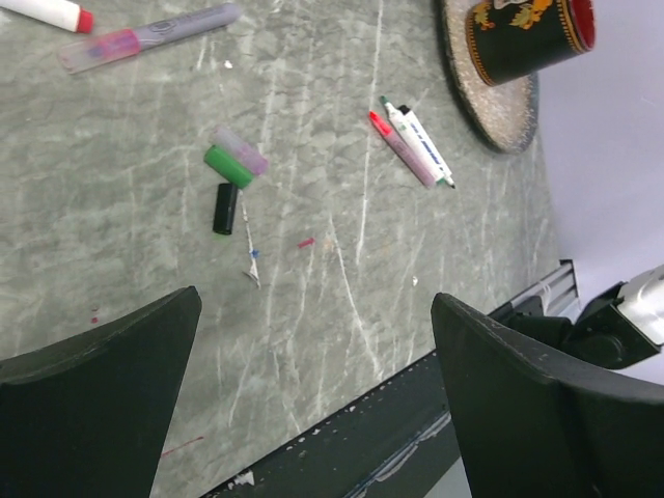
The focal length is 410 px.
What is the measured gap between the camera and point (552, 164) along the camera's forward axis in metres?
0.706

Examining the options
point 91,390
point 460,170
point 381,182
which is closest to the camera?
point 91,390

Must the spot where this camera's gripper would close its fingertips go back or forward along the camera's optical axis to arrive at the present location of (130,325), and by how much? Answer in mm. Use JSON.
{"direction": "back", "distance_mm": 45}

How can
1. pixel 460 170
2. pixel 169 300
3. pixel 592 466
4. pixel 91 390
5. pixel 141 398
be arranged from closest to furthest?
pixel 592 466 < pixel 91 390 < pixel 141 398 < pixel 169 300 < pixel 460 170

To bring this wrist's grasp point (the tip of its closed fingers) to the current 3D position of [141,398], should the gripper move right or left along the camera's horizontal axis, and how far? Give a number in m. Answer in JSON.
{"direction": "left", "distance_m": 0.044}

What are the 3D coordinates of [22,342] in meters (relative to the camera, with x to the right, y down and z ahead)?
(-0.138, 0.041, 0.179)

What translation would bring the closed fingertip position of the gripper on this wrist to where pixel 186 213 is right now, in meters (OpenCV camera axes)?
(-0.078, -0.040, 0.087)

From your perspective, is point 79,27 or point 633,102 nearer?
point 79,27

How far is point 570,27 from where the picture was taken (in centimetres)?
41.8

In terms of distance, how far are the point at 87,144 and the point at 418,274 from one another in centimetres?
29.3

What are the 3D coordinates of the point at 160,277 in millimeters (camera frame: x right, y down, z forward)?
(-94, 14, 224)

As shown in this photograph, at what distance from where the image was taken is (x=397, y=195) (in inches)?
14.96

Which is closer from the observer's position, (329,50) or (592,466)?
(592,466)

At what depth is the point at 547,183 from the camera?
675 mm

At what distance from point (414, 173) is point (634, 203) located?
467 millimetres

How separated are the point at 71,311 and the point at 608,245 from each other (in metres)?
0.766

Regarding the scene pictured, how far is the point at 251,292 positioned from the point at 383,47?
0.271 m

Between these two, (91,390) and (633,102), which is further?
(633,102)

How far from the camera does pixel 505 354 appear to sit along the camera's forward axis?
0.292ft

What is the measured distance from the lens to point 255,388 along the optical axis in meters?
0.260

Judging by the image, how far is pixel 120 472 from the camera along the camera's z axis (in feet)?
0.317

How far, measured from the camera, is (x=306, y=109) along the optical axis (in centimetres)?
30.9

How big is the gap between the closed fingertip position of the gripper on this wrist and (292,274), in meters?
0.140

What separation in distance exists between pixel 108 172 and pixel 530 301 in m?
0.546

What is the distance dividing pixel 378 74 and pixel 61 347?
0.355 m

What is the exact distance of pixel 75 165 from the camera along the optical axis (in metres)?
0.199

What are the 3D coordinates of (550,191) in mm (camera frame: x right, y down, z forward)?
(371, -102, 681)
